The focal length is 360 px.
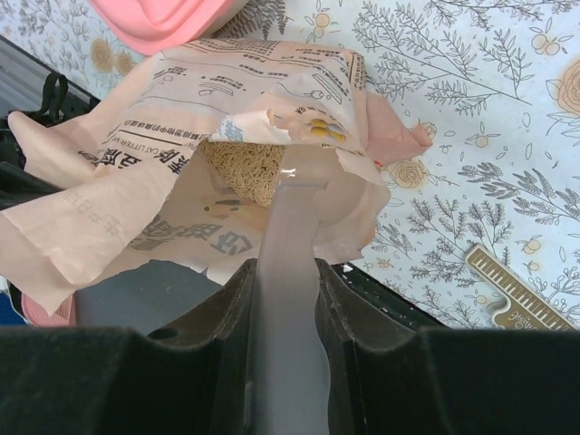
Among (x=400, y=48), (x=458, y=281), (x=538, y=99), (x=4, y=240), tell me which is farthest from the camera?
(x=458, y=281)

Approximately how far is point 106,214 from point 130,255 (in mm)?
26

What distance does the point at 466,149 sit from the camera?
0.978ft

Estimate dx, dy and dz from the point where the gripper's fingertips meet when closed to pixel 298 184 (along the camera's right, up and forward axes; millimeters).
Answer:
(5, 35, 8)

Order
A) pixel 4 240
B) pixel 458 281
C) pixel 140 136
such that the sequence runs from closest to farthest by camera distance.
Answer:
pixel 4 240
pixel 140 136
pixel 458 281

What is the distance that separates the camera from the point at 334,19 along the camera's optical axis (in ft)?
1.016

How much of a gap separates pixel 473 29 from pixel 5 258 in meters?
0.329

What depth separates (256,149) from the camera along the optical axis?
33.3cm

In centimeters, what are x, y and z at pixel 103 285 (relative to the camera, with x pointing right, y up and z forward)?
(-32.7, -11.1, 62.0)

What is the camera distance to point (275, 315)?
0.361ft

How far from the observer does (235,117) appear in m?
0.189

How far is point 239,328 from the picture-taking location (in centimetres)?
8.5

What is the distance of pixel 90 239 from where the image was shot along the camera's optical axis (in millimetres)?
160

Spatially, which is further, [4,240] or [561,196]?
[561,196]

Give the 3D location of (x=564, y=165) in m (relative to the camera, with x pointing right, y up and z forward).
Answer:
(0.211, 0.043, 0.272)

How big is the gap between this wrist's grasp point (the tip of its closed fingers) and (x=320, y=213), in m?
0.027

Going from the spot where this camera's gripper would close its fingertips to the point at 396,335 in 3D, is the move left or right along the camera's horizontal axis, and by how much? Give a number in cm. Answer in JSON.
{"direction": "right", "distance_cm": 2.3}

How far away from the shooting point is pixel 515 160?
0.936ft

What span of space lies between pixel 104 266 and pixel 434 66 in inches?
11.04

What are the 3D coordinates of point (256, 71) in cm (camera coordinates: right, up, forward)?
(-2.4, 10.5, 24.8)

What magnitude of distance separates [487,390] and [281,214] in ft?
0.386

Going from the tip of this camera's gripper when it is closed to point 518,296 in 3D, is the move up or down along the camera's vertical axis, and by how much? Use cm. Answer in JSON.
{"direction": "down", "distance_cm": 4.7}

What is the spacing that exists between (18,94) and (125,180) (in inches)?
21.21

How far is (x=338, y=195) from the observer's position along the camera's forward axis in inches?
6.50

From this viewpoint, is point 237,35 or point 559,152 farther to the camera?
point 237,35

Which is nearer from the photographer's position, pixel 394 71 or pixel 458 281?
pixel 394 71

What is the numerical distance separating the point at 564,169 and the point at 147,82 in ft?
1.058
